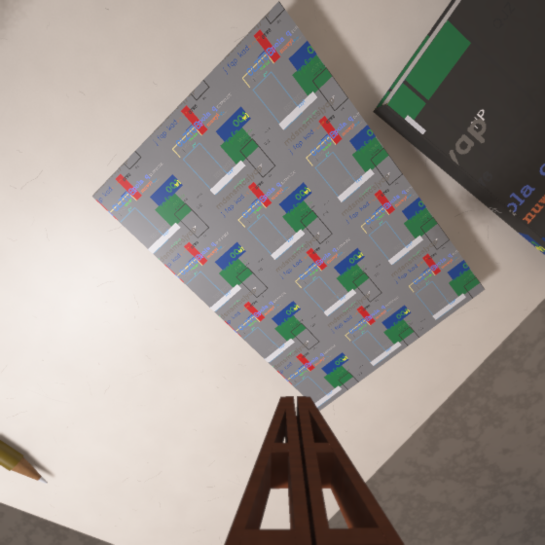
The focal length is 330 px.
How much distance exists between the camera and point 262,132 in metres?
0.18

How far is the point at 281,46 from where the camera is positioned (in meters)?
0.17

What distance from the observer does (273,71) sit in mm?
173

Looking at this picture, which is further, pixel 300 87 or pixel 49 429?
pixel 49 429

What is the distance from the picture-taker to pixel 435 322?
225mm

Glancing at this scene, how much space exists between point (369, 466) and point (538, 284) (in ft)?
0.66

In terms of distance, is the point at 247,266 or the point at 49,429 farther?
the point at 49,429

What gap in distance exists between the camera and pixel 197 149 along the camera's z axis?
183 mm

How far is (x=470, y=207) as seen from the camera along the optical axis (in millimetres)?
223

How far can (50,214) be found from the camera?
0.21 m

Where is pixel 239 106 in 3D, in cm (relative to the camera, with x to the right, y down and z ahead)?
(-1.7, -8.9, 17.8)

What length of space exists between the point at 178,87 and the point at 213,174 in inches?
2.21

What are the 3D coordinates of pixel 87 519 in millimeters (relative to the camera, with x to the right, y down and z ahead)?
(-165, 219, 295)

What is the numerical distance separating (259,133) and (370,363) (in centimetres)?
16.7

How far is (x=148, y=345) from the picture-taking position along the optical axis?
0.800 ft

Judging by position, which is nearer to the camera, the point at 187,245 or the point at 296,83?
the point at 296,83

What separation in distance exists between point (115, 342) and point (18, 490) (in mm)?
171
